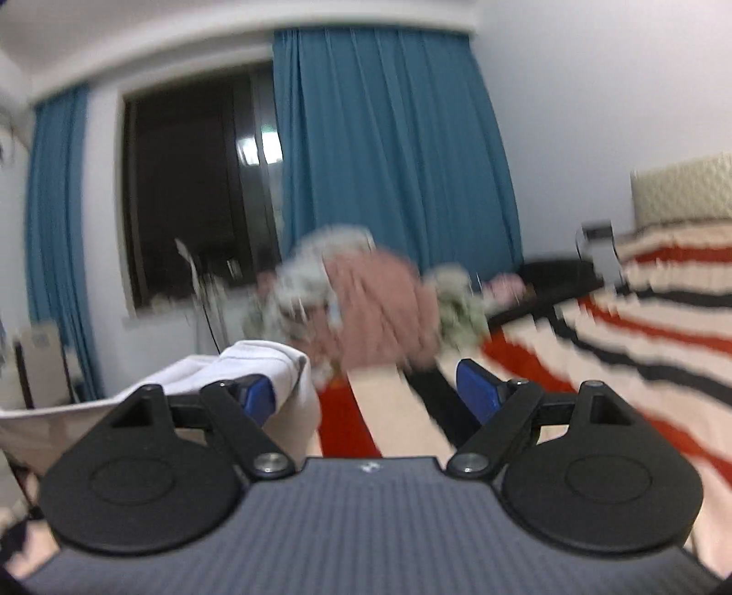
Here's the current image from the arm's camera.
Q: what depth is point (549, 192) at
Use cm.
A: 171.3 cm
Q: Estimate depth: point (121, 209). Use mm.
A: 1601 mm
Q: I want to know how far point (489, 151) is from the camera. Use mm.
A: 2011 mm
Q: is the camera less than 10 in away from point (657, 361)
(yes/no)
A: No
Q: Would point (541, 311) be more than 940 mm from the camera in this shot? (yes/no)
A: Yes
